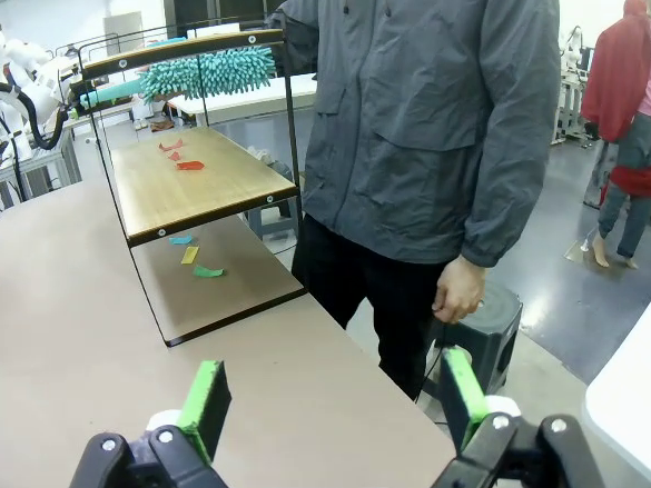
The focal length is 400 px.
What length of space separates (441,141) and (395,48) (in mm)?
142

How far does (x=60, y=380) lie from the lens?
0.413 meters

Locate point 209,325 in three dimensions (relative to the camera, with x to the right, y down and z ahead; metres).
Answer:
(-0.150, 0.105, 0.497)

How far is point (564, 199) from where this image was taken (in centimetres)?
251.6

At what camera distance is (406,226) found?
1.965 feet

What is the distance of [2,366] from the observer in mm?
422

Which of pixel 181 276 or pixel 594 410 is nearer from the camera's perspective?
pixel 594 410

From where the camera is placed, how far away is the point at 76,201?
89.5 cm

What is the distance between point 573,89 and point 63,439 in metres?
4.746

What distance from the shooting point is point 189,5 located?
232.23 inches

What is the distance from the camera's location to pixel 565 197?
2.555m

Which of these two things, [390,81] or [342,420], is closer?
[342,420]

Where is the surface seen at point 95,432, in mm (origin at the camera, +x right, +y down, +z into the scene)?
(-252, 207, 355)

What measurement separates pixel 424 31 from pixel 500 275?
1.606 meters

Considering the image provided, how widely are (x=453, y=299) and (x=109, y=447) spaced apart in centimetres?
50.7

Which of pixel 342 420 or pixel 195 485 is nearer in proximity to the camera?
pixel 195 485

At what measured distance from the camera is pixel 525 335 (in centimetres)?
147.7

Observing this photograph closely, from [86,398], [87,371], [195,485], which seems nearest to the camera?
[195,485]

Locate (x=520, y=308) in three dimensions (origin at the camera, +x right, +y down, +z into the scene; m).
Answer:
(0.602, 0.197, 1.128)

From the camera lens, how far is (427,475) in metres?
0.318

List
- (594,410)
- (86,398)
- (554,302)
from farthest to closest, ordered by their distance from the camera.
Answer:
(554,302) → (86,398) → (594,410)

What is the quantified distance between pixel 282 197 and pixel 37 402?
40.7 cm

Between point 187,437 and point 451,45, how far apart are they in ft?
1.671
